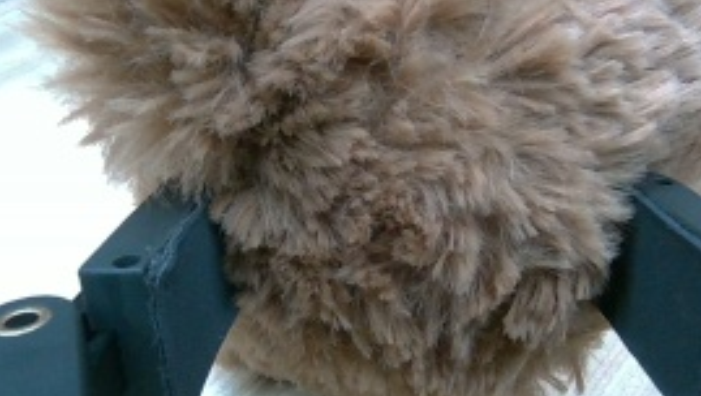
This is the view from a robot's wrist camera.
**How far is the fur at (415,147) from where the picture was taken? Tell me briefly.**
84 mm from the camera.

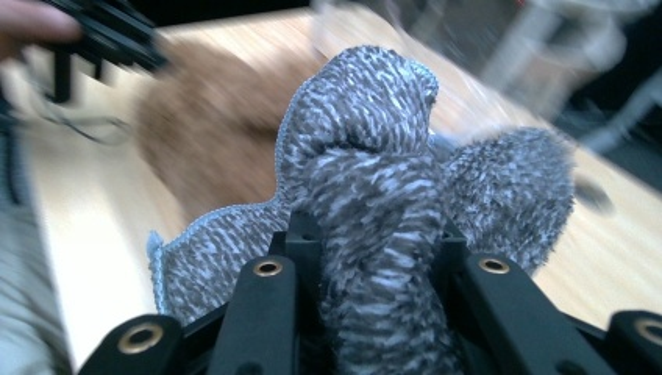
**How far is the spot at pixel (491,213) from where the picture was taken? Tell me briefly.**
118 mm from the camera.

